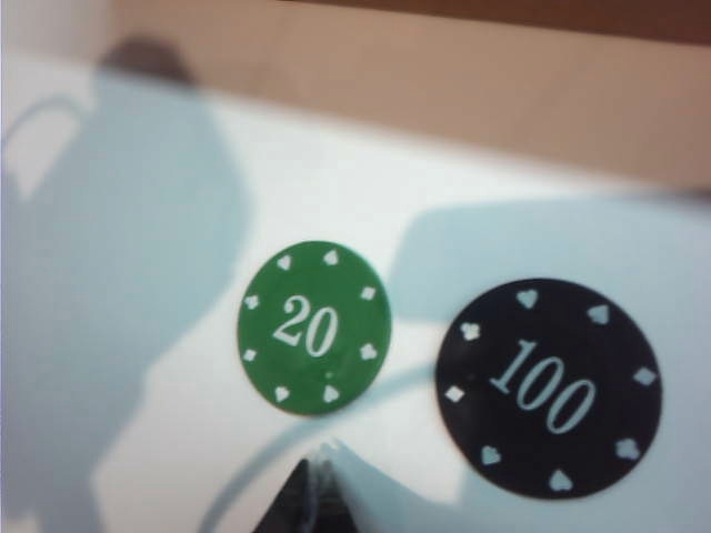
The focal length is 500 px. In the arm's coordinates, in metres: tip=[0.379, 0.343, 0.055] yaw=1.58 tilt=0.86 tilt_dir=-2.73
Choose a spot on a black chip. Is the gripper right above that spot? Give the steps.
Black chip: at (547, 384)
Spot straight below the gripper: (343, 453)
Gap right in the image ≈ 0.041 m
Gap up in the image ≈ 0.016 m
Image right, in the arm's axes = (cos(yaw), sin(yaw)) = (cos(1.58), sin(1.58)) = (-0.009, 1.000)
Image up, in the arm's axes = (-sin(yaw), cos(yaw)) = (-1.000, -0.009)
Move = gap right × image right + gap up × image up = 0.041 × (-0.009, 1.000) + 0.016 × (-1.000, -0.009) = (-0.016, 0.041) m
Target = tip + move = (0.379, 0.343) + (-0.016, 0.041) = (0.363, 0.384) m
Length of the move = √((-0.016)² + 0.041²) = 0.044 m
Lined up (within 0.02 m)? 0.044 ≥ 0.02, so no
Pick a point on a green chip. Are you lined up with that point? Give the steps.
Green chip: at (313, 327)
Spot straight below the gripper: (343, 453)
Gap right in the image ≈ -0.008 m
Gap up in the image ≈ 0.026 m
Image right, in the arm's axes = (cos(yaw), sin(yaw)) = (cos(1.58), sin(1.58)) = (-0.009, 1.000)
Image up, in the arm's axes = (-sin(yaw), cos(yaw)) = (-1.000, -0.009)
Move = gap right × image right + gap up × image up = -0.008 × (-0.009, 1.000) + 0.026 × (-1.000, -0.009) = (-0.026, -0.008) m
Target = tip + move = (0.379, 0.343) + (-0.026, -0.008) = (0.353, 0.335) m
Length of the move = √((-0.026)² + (-0.008)²) = 0.027 m
Lined up (within 0.02 m)? 0.027 ≥ 0.02, so no
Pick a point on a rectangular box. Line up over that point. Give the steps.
Rectangular box: at (444, 78)
Spot straight below the gripper: (343, 453)
Gap right in the image ≈ 0.024 m
Gap up in the image ≈ 0.080 m
Image right, in the arm's axes = (cos(yaw), sin(yaw)) = (cos(1.58), sin(1.58)) = (-0.009, 1.000)
Image up, in the arm's axes = (-sin(yaw), cos(yaw)) = (-1.000, -0.009)
Move = gap right × image right + gap up × image up = 0.024 × (-0.009, 1.000) + 0.080 × (-1.000, -0.009) = (-0.080, 0.023) m
Target = tip + move = (0.379, 0.343) + (-0.080, 0.023) = (0.299, 0.366) m
Length of the move = √((-0.080)² + 0.023²) = 0.083 m
Already lined up (within 0.02 m)? 0.083 ≥ 0.02, so no
